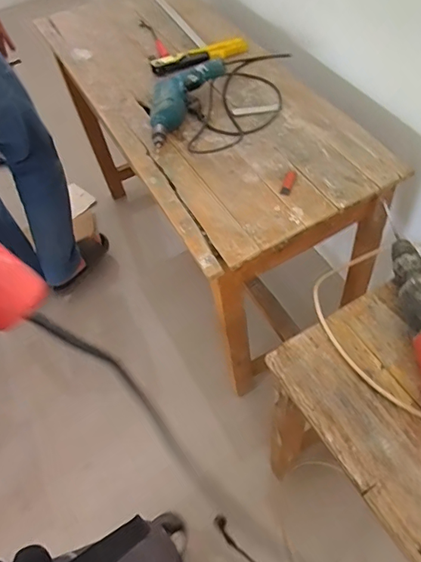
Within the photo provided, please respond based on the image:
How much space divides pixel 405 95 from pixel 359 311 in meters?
0.970

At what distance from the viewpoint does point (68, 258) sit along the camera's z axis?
4.963 feet

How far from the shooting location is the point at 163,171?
96.7cm

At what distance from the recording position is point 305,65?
109.5 cm

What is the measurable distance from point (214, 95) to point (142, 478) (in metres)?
1.103

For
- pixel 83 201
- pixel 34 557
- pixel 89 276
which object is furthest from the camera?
pixel 83 201

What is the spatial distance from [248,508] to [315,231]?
36.54 inches

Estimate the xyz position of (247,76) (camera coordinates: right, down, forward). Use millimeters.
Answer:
(91, -508, 1136)

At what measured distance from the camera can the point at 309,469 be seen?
4.640 feet

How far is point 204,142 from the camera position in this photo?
0.995m

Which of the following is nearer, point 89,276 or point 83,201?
point 89,276

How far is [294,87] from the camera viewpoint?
1.076 m

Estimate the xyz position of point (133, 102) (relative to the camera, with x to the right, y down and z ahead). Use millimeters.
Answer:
(-185, -427, 1105)

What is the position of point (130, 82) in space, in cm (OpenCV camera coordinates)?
(-20.2, -50.0, 116.1)

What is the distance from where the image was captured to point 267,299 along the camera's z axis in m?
1.493

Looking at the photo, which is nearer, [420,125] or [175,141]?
[175,141]

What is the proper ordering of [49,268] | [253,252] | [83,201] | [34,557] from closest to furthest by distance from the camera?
[34,557]
[253,252]
[49,268]
[83,201]

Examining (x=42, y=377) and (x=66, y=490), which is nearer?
(x=66, y=490)

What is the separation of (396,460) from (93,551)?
417mm

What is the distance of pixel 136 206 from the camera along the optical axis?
201.7 cm

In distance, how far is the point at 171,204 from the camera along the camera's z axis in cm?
90.7

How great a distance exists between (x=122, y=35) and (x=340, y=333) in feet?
3.392

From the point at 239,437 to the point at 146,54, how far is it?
1142 millimetres
